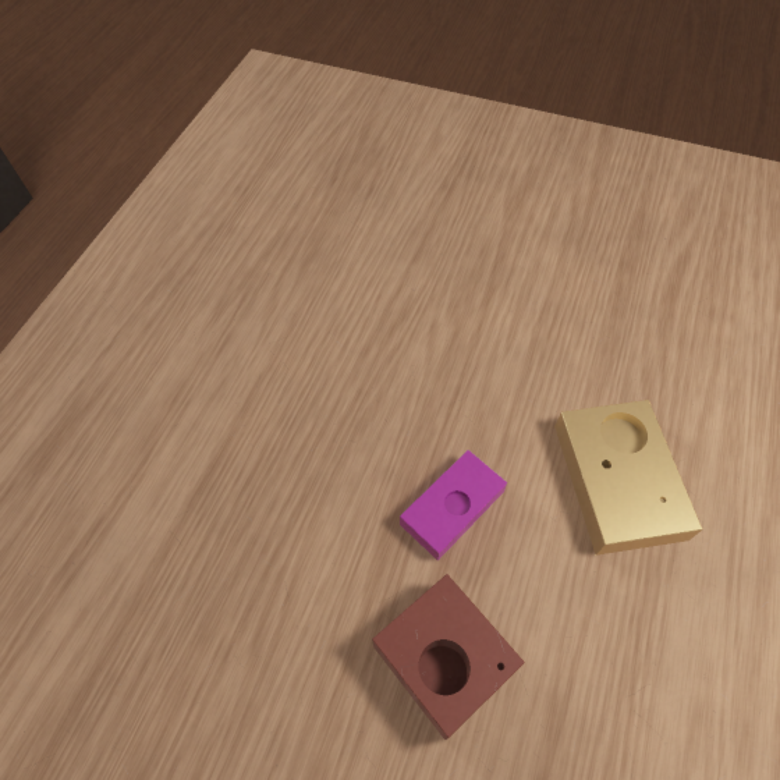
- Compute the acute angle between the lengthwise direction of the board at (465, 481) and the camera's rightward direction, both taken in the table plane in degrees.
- 45°
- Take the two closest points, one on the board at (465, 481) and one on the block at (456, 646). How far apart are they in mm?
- 16 mm
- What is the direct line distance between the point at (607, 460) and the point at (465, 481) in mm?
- 96 mm
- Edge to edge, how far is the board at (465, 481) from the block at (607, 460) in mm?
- 49 mm
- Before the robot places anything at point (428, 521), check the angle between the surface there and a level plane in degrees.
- 0°
